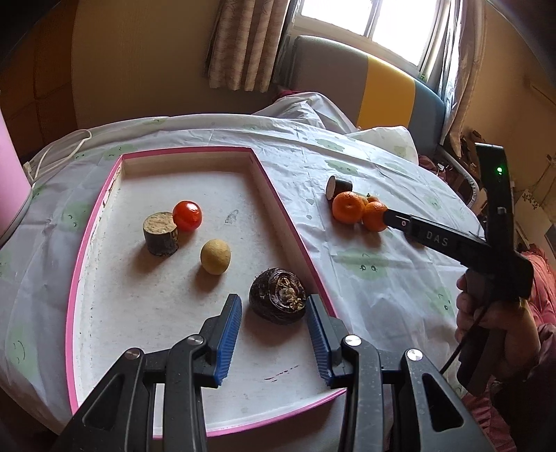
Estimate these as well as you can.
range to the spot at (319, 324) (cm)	9.1
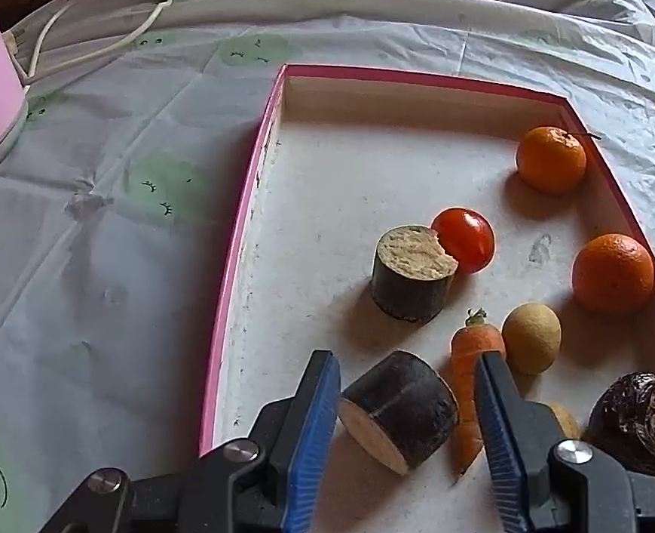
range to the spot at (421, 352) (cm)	18.3
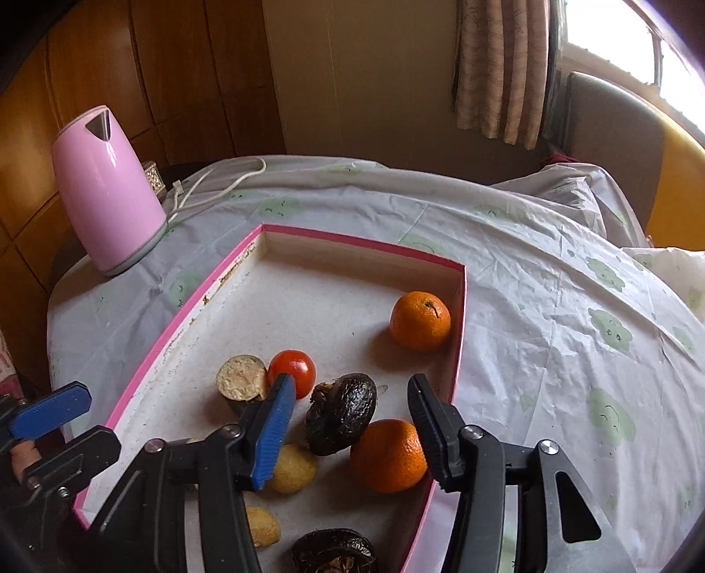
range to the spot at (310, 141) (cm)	136.5
